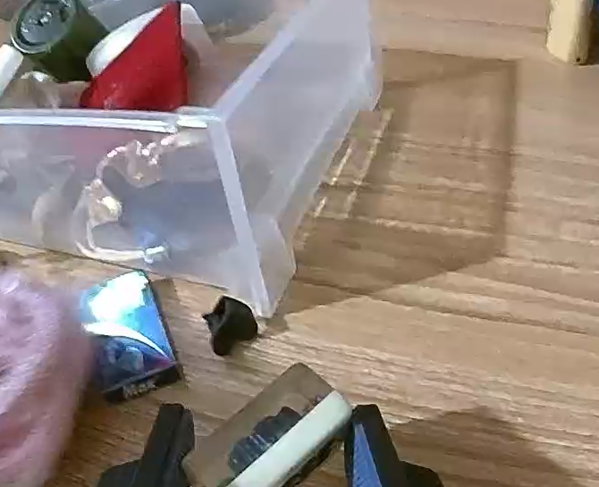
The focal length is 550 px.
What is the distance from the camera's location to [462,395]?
157mm

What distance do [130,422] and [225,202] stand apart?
0.075 m

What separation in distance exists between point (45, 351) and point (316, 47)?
0.138 m

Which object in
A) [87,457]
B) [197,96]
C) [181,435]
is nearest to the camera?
[181,435]

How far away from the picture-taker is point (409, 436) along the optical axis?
149 millimetres

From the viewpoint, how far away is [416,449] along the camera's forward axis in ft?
0.477

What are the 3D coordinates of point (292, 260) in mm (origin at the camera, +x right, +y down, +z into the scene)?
(-2, 6, 199)

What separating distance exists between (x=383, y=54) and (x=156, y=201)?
213 mm

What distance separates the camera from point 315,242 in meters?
0.212

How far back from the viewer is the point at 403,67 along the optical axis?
0.312 m

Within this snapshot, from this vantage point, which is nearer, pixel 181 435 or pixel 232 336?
pixel 181 435

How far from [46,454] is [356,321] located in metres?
0.108

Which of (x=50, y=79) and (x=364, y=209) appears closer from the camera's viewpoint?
(x=364, y=209)

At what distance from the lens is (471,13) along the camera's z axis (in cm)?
34.7

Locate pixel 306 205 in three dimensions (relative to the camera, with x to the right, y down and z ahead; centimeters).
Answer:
(0.3, -1.4, 20.6)

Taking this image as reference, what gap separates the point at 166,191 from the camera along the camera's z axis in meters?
0.164

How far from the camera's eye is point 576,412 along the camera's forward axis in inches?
5.75

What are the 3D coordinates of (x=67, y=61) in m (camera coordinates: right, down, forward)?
(-0.117, -0.096, 0.257)

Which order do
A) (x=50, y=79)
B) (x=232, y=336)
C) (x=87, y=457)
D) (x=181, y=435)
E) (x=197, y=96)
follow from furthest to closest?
(x=50, y=79) → (x=197, y=96) → (x=232, y=336) → (x=87, y=457) → (x=181, y=435)

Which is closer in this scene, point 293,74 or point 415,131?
point 293,74

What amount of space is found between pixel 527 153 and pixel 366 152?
3.00 inches

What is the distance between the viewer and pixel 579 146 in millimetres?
240

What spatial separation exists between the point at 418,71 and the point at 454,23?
0.083 m
